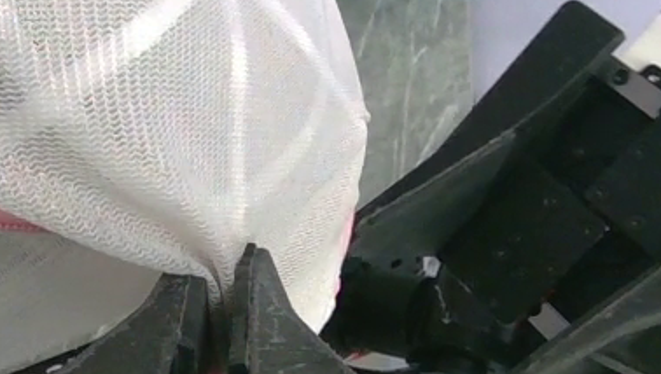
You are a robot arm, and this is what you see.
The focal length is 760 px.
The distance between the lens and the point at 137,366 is 85 mm.
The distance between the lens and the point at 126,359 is 86 mm.
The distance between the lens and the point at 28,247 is 120 mm.
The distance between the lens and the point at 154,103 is 112 mm.
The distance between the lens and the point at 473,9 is 778 mm.
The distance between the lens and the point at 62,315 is 133 mm.
